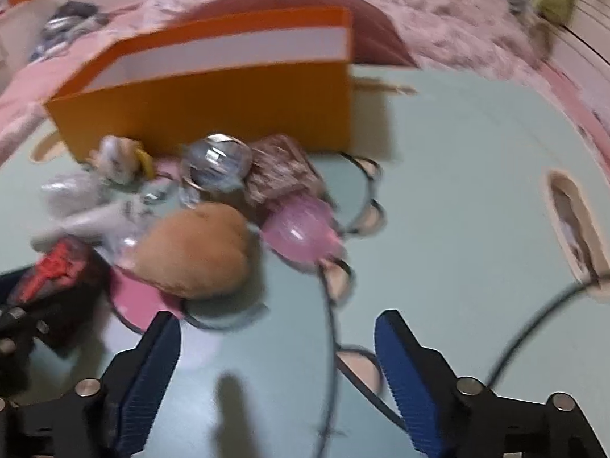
(1) The pink translucent heart at pixel (301,231) is how far from the camera?
Solution: 6.6 in
(2) Is the pink translucent heart at pixel (301,231)'s width under 0.6 in? (yes/no)
Solution: no
(3) Distance from the tan plush at pixel (193,255) to the pink translucent heart at pixel (301,231)?
Solution: 2.1 in
(4) From where this photo was taken, how far away is the tan plush at pixel (193,255)?
Solution: 5.7 in
